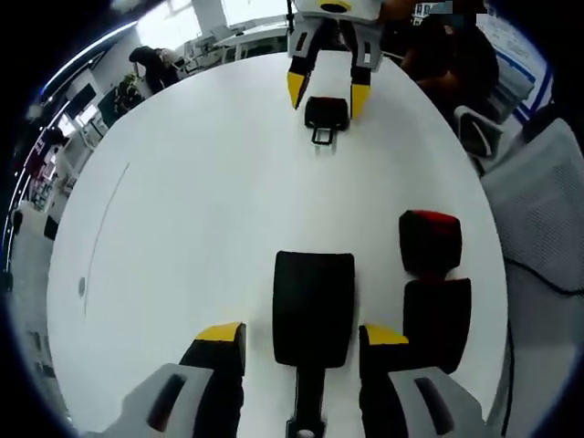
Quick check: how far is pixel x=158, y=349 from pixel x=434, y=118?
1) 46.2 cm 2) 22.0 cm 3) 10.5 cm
1) 46.2 cm
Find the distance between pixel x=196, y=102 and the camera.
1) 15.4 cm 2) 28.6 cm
2) 28.6 cm
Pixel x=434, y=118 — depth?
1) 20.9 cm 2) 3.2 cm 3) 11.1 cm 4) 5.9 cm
1) 20.9 cm
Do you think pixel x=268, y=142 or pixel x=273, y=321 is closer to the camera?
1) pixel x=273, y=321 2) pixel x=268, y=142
1) pixel x=273, y=321
